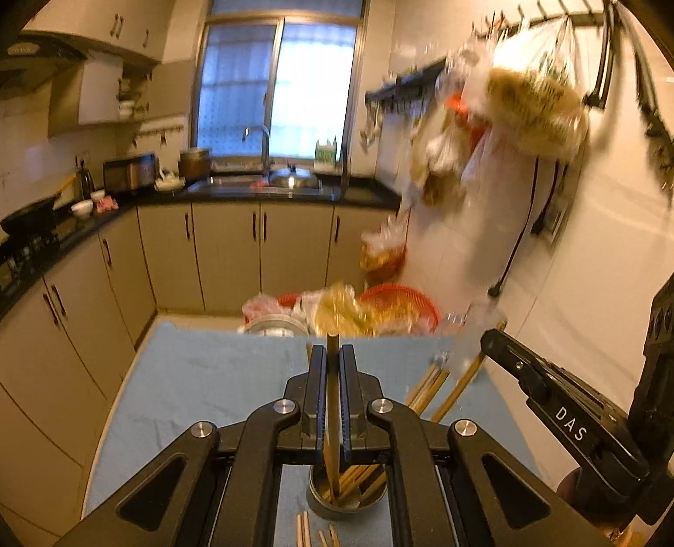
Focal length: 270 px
need distance the red basket at 400,302 to the spot at 335,99 About 1502 mm
Taking depth into account, what's the distance between the round metal utensil holder at 332,508 and the spot at 134,195? About 1583 mm
Camera distance of the spot at 495,231? About 643 mm
Of the two, the red basket at 400,302 and the round metal utensil holder at 332,508, which one is farther back? The red basket
Judge whether the spot at 406,133 lies more than 2000 mm away from the camera. No
How far apart are the spot at 406,133 and the spot at 110,371 in real space, point to point? About 1871 mm
What's the length of the vector from the spot at 226,164 to the spot at 495,231? About 1712 mm
